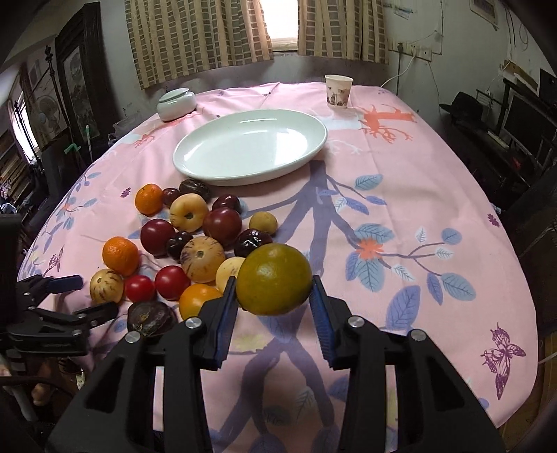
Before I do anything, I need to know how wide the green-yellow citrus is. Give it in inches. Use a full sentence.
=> A gripper closing on the green-yellow citrus needs an opening of about 1.5 inches.
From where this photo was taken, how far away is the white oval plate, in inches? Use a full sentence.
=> Measured from the camera, the white oval plate is 13.8 inches away.
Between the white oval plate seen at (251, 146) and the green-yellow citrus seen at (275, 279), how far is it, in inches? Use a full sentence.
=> The Euclidean distance from the green-yellow citrus to the white oval plate measures 12.0 inches.
